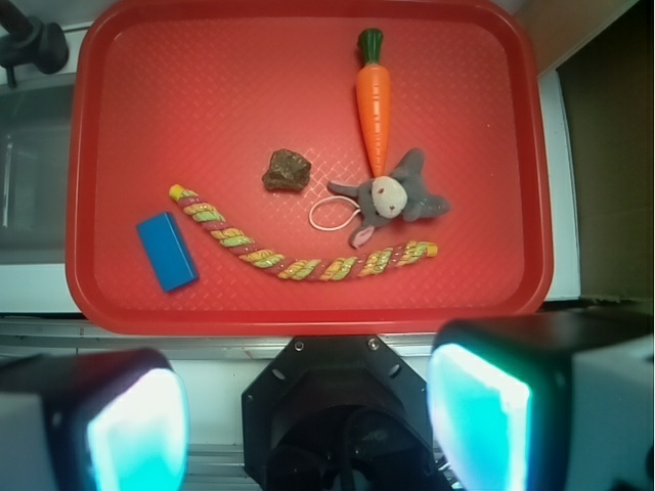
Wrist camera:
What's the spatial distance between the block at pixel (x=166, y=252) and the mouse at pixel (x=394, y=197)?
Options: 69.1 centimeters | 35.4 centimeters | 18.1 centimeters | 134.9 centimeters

18.1 centimeters

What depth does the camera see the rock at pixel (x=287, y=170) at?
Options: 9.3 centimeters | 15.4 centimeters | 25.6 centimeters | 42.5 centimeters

25.6 centimeters

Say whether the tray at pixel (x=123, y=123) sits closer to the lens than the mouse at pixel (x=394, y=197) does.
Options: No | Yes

No

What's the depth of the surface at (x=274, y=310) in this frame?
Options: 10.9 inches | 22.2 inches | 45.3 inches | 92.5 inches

10.9 inches

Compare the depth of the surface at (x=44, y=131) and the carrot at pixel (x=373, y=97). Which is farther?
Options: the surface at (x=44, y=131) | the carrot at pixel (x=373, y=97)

the surface at (x=44, y=131)

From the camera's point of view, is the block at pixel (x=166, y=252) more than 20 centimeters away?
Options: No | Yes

Yes

